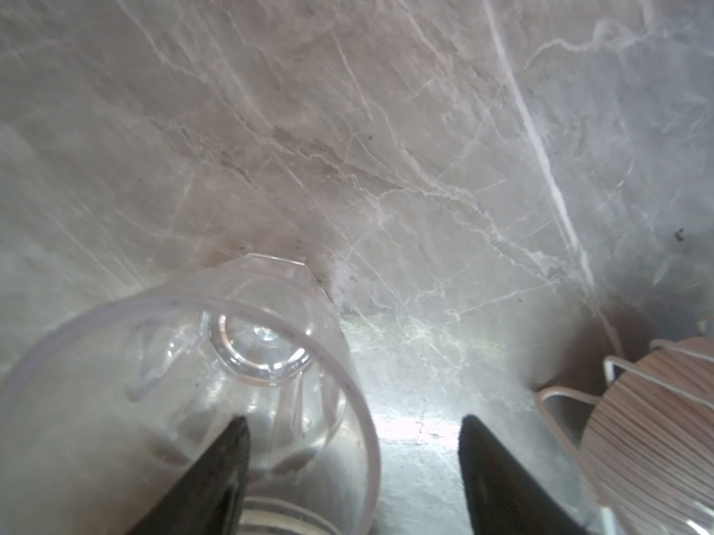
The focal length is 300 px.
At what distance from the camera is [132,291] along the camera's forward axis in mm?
144

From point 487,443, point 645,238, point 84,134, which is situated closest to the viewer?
point 487,443

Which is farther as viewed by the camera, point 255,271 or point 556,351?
point 556,351

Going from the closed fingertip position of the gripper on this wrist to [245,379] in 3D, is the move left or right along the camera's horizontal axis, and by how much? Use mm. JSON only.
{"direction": "left", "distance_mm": 55}

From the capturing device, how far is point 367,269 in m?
0.15

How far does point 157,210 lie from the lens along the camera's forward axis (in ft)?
0.45

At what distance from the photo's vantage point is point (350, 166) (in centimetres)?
14.1

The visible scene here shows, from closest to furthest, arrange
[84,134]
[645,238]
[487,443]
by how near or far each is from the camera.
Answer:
[487,443] → [84,134] → [645,238]

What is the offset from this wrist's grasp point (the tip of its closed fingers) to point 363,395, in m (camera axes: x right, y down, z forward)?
(0.005, 0.017, 0.073)

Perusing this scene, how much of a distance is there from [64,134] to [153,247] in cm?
5.5

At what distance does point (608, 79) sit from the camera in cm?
14.4

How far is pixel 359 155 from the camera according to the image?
0.462ft

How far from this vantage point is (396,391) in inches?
6.68

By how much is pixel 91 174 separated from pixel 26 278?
0.186 feet

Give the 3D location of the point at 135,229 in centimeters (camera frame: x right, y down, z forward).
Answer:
(-10.2, -1.7, 13.8)

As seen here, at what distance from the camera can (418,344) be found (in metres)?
0.17

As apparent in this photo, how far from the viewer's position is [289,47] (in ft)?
0.42

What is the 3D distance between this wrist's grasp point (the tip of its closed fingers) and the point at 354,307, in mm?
69

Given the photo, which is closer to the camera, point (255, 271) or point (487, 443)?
point (487, 443)

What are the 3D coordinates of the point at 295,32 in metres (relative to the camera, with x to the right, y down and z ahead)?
(-0.027, -0.095, 0.127)

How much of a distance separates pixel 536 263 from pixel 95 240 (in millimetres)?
218

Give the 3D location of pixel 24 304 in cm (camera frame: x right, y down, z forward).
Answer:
(-15.6, 1.6, 14.1)

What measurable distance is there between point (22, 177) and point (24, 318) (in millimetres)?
62

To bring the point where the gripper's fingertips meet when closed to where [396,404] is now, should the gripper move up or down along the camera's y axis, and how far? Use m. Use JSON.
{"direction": "down", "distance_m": 0.023}

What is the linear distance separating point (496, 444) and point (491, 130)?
0.417 feet

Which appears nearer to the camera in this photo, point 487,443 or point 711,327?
point 487,443

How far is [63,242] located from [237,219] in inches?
3.08
